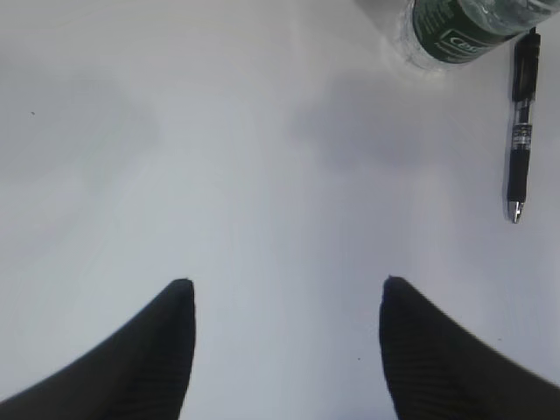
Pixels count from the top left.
* **the bottle ahead of fingertips along the gripper's axis:** 17.8 centimetres
* **gripper centering move for the pen:** 17.7 centimetres to the right; 6.0 centimetres up
* **forward distance from the jaw tips along the approach axis to the pen:** 23.4 centimetres
* **required lateral move for the bottle:** right
* **up-down alignment to the bottle, tool frame:** 7.0 centimetres up
